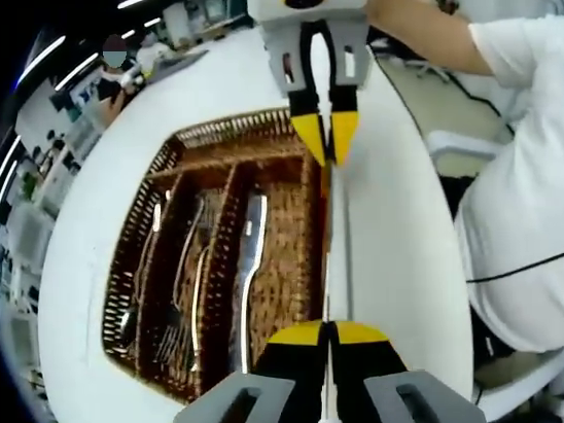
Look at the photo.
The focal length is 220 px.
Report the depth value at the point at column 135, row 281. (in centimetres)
23.5 cm

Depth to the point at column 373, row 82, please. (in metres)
0.372 m

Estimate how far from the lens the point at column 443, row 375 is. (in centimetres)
11.3 cm

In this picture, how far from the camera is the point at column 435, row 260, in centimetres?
17.4 cm

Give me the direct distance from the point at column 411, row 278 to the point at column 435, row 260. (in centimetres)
3.5 cm

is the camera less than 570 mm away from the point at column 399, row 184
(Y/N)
Y

